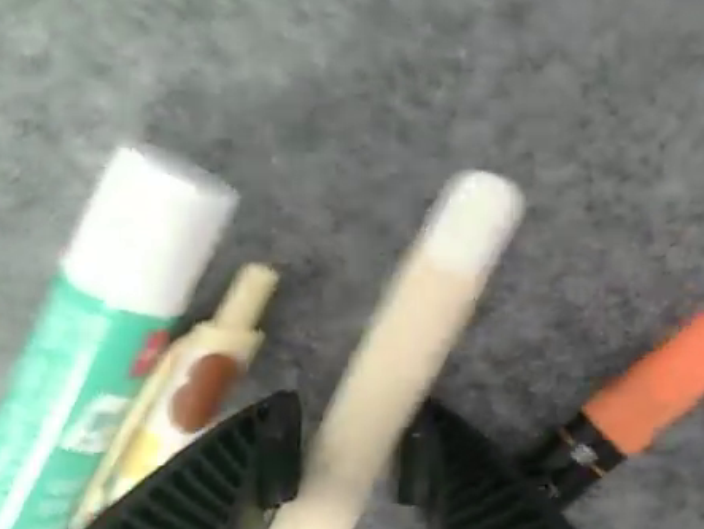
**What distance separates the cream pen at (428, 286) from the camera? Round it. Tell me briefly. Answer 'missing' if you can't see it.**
Depth: 4 inches.

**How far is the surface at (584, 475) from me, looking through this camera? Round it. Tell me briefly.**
Roughly 4 inches.

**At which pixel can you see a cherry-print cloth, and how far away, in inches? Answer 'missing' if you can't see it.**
missing

